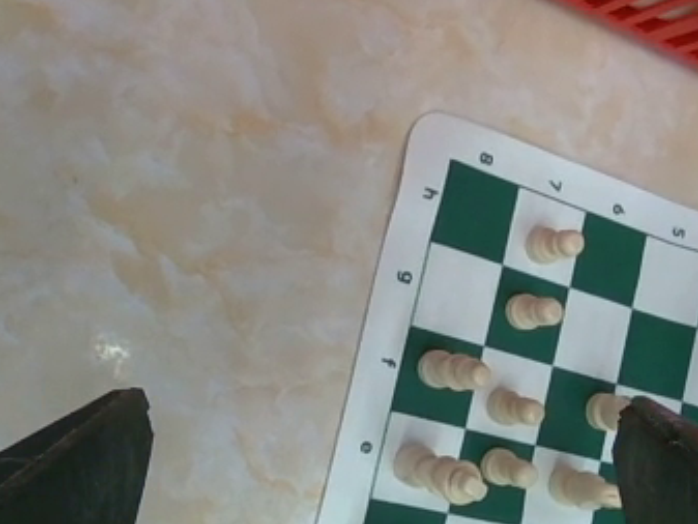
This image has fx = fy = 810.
Okay, the spot at pixel (309, 17) versus the spot at pixel (102, 462): which one's closer to the camera? Reply in plain English.
The spot at pixel (102, 462), by the look of it.

What's the camera's distance to the spot at pixel (199, 353) (centimeters)? Roughly is fine. Reply in plain English.
Its depth is about 31 cm.

Tell me the distance between the spot at pixel (247, 514) and the spot at pixel (309, 17). Give it in centimeters. Roughly is fine. Reply in plain English.
20 cm or so.

what is distance between the spot at pixel (199, 353) and the spot at pixel (380, 52)
Give it in centimeters. Roughly is fine. Reply in plain English.
Straight line: 15 cm.

What depth does the camera see the spot at pixel (88, 133) at (centimeters)? Roughly is fine. Reply in plain English.
Close to 31 cm.

Can you tell how far the spot at pixel (247, 514) is from the camera (centimeters)? Roughly is fine. Reply in plain English.
Depth: 31 cm.

